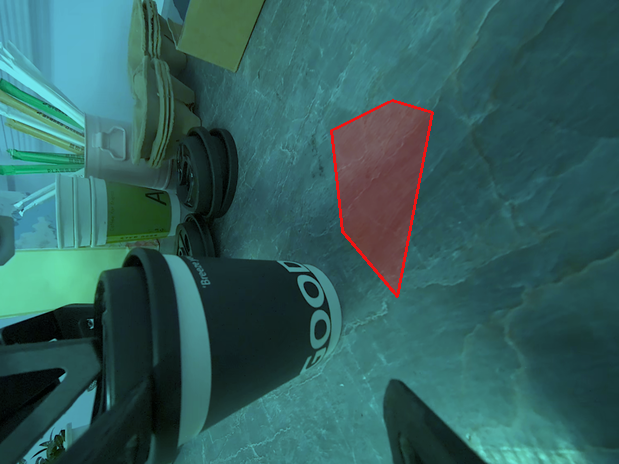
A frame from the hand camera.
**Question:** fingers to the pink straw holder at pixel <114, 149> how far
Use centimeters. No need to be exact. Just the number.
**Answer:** 41

